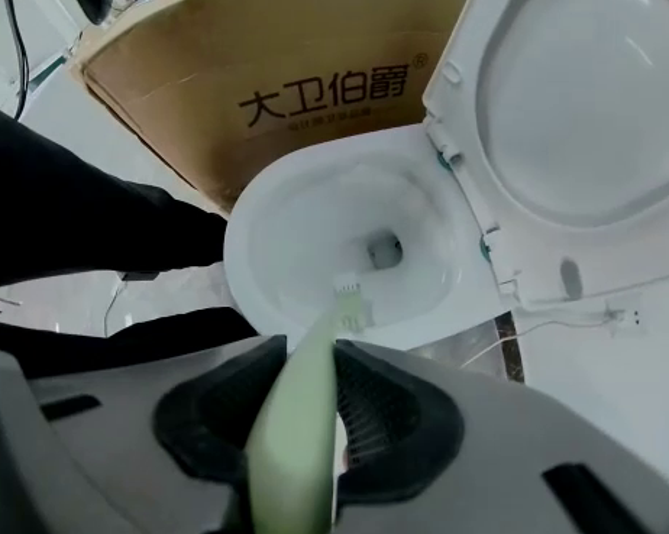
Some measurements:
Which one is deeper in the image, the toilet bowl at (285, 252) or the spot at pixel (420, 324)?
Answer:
toilet bowl at (285, 252)
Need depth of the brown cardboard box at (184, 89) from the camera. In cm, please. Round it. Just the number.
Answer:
24
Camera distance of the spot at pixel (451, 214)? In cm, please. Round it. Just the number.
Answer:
34
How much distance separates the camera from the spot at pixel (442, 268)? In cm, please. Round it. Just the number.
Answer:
37
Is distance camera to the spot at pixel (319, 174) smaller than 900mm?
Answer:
yes
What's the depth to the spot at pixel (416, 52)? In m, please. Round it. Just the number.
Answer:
0.28
